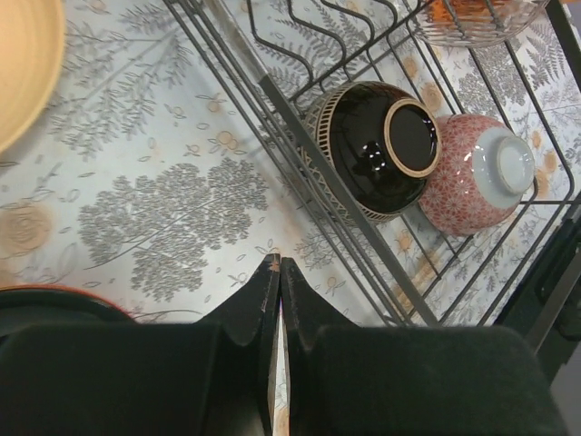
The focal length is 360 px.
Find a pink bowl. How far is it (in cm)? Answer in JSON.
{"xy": [481, 179], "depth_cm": 28.6}
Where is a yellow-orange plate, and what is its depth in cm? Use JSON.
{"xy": [31, 23], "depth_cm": 20.7}
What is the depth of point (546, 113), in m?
0.46
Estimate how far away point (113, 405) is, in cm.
2.9
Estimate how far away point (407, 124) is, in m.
0.23
